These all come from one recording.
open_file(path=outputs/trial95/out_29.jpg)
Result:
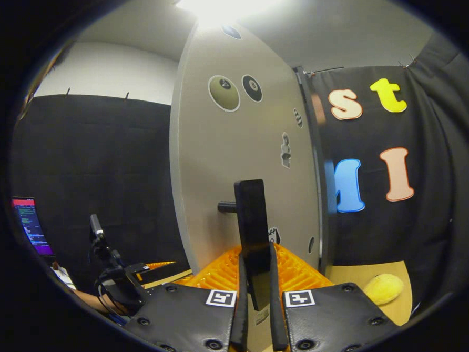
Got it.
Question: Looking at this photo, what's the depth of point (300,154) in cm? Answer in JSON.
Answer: {"result_cm": 28.8}

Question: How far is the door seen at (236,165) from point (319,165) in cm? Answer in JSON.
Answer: {"result_cm": 24.4}

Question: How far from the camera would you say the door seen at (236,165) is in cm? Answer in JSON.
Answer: {"result_cm": 15.9}

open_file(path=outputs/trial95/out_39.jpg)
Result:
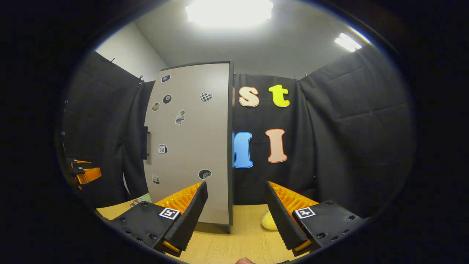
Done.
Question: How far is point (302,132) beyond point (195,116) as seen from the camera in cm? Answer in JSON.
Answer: {"result_cm": 41.9}

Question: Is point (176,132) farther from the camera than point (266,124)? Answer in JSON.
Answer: {"result": false}

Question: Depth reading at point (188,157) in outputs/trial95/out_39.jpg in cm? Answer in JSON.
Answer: {"result_cm": 34.6}

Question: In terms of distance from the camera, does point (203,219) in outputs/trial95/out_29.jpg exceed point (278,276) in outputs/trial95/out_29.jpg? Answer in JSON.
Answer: {"result": true}

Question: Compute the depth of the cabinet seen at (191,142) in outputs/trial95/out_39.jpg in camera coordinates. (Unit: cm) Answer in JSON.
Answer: {"result_cm": 34.9}

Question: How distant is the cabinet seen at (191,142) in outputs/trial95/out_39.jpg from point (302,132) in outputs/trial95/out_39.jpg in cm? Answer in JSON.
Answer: {"result_cm": 77.0}

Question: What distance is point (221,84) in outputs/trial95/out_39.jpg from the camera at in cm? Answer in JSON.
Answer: {"result_cm": 36.3}

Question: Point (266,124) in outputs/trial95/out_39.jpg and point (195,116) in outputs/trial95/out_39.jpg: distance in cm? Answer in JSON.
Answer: {"result_cm": 57.5}

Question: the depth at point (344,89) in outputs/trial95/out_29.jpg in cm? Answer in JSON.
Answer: {"result_cm": 66.8}

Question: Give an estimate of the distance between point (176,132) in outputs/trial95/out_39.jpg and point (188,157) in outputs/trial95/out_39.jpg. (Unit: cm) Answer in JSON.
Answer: {"result_cm": 10.1}

